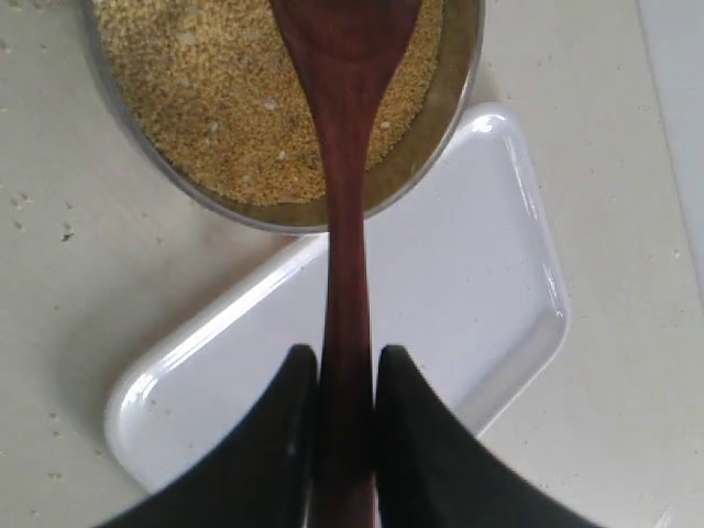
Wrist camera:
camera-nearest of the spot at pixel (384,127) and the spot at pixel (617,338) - the spot at pixel (384,127)
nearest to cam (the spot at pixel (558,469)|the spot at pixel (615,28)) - the spot at pixel (615,28)
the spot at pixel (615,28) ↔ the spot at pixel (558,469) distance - 13.1 inches
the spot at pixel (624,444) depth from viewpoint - 19.5 inches
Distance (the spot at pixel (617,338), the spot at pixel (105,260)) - 15.7 inches
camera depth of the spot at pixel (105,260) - 8.5 inches
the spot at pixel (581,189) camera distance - 14.7 inches
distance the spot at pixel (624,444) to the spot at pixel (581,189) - 10.5 inches
